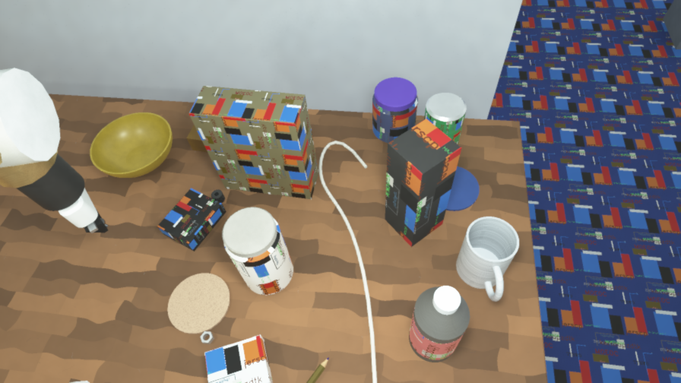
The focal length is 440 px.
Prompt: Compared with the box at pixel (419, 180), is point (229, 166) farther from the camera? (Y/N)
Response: Y.

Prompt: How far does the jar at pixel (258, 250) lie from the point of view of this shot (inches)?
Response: 22.8 inches.

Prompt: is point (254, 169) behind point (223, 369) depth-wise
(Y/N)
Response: Y.

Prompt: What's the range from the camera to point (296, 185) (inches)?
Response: 29.9 inches.

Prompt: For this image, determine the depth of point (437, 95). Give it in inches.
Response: 29.3 inches.

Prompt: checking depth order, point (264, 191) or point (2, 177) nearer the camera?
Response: Point (2, 177).

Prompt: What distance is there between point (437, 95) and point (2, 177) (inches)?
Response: 24.1 inches.

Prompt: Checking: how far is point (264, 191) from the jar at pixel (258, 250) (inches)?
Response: 9.2 inches.

